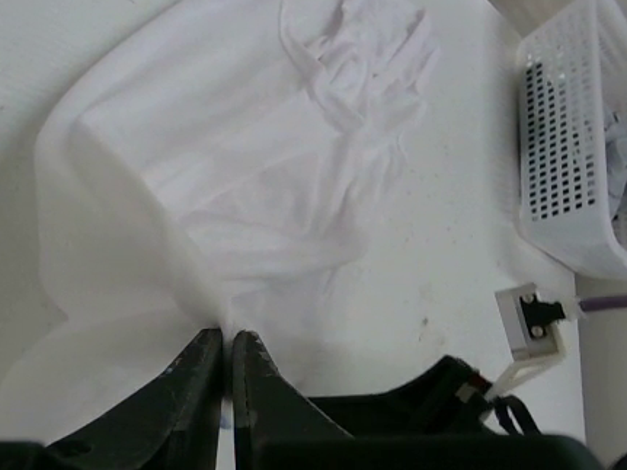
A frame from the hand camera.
Question: If I drew a straight line from the spot at pixel [61, 379] to the spot at pixel [256, 189], how long would it be (centimeters)? Answer in a sentence.
Answer: Measured in 3D, the distance from the spot at pixel [61, 379] to the spot at pixel [256, 189] is 18.5 cm.

Question: Give me the depth of the spot at pixel [54, 220]. Answer in centimeters. Answer in a sentence.
Answer: Along the camera's viewing axis, the spot at pixel [54, 220] is 28.1 cm out.

Question: depth of the spot at pixel [22, 365]
Answer in centimeters. Answer in a sentence.
Answer: The scene depth at the spot at pixel [22, 365] is 25.5 cm.

Question: Camera distance of the spot at pixel [572, 271] (centimeters)? Tell me briefly.
Answer: The spot at pixel [572, 271] sits 81.9 cm from the camera.

Question: which is deeper the spot at pixel [25, 364] or the spot at pixel [351, 13]
Answer in a sentence.
Answer: Given the spot at pixel [25, 364] and the spot at pixel [351, 13], the farther one from the lens is the spot at pixel [351, 13].

Question: How much distance separates the camera from the spot at pixel [61, 379] (centimeters)? Answer in a sentence.
Answer: Looking through the camera, the spot at pixel [61, 379] is about 26.7 cm away.

Question: How far back from the lens is the spot at pixel [256, 189] (centimeters)? Answer in a sentence.
Answer: Relative to the camera, the spot at pixel [256, 189] sits at a depth of 39.5 cm.

Question: how far is the spot at pixel [22, 365] from the spot at pixel [351, 13] in real life
Answer in centimeters. Reply in plain English.
Answer: Straight-line distance, the spot at pixel [351, 13] to the spot at pixel [22, 365]: 40.4 cm.

